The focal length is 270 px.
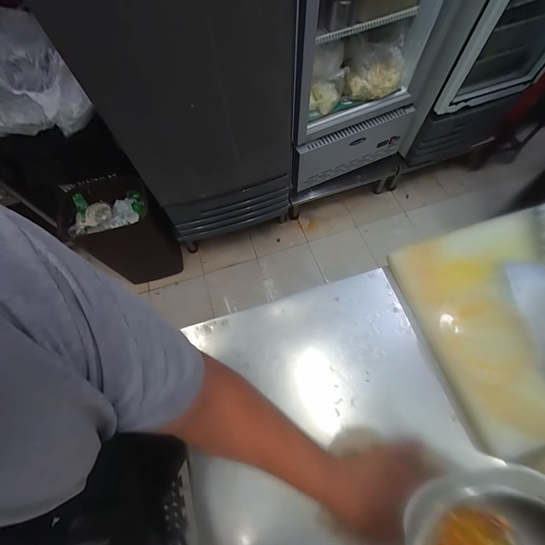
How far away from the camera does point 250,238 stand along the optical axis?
5.058ft

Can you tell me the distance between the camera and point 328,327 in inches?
18.90

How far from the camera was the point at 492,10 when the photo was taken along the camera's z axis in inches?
30.83

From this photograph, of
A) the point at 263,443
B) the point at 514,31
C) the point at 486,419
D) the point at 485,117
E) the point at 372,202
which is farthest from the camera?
the point at 372,202

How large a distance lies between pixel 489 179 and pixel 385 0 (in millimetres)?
1180

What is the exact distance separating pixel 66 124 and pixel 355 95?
973mm

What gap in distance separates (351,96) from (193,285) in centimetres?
114.4

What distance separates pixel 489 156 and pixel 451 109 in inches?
21.84

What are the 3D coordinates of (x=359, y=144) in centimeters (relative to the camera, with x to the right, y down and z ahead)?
(38.1, -56.3, 119.9)

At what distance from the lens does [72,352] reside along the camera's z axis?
0.14m

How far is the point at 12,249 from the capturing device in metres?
0.13

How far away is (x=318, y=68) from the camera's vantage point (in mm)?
924

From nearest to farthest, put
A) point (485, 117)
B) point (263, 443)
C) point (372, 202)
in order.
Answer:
point (263, 443)
point (485, 117)
point (372, 202)

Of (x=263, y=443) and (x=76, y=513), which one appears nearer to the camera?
(x=76, y=513)

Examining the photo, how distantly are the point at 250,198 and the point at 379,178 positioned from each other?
0.71 m

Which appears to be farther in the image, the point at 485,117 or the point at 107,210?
the point at 485,117

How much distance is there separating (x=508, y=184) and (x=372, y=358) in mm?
1622

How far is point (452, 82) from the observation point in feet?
3.23

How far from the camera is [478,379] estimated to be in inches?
16.58

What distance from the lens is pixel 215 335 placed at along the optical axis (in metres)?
0.48

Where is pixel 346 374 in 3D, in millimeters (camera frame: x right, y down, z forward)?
(122, 168, 447)

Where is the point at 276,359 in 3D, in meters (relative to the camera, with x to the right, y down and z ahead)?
(0.006, 0.148, 0.463)

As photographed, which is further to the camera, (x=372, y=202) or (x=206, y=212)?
(x=372, y=202)
